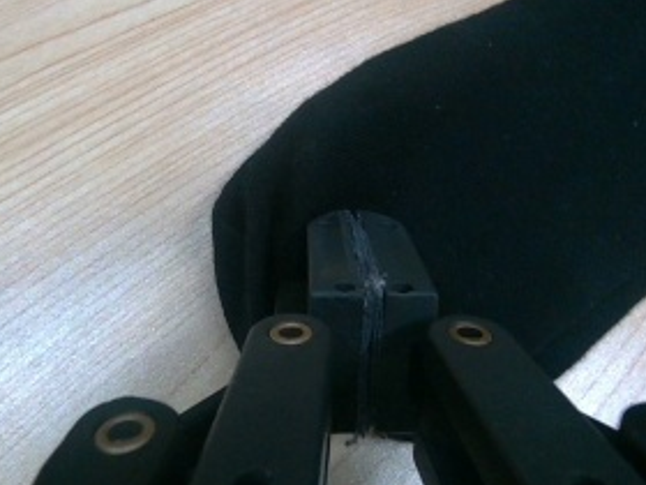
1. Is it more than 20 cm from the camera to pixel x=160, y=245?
No
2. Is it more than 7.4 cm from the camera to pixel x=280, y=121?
Yes
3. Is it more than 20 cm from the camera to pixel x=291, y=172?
No
